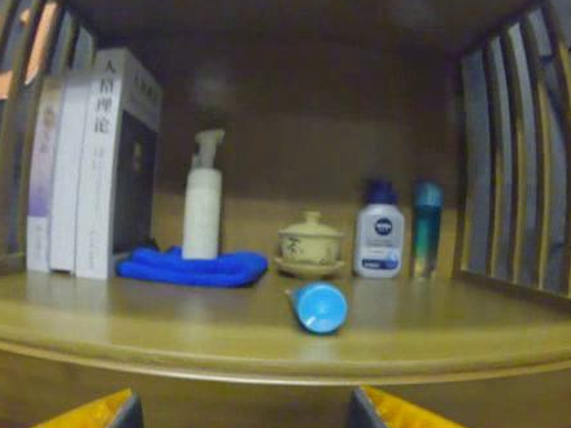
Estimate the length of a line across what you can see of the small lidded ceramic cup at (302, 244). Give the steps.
Real size ≈ 7.4 cm
Opposite edges: (278, 244), (341, 244)
Apparent size = 341 - 278 = 63 px
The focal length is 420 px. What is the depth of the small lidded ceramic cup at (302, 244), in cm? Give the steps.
Depth = focal length × real size / apparent size = 420 × 7.4 / 63 = 49.3 cm
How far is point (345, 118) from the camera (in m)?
0.538
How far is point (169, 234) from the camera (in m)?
0.548
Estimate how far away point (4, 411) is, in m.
0.195
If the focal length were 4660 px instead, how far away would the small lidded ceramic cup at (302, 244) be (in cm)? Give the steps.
Depth = focal length × real size / apparent size = 4660 × 7.4 / 63 = 547.4 cm
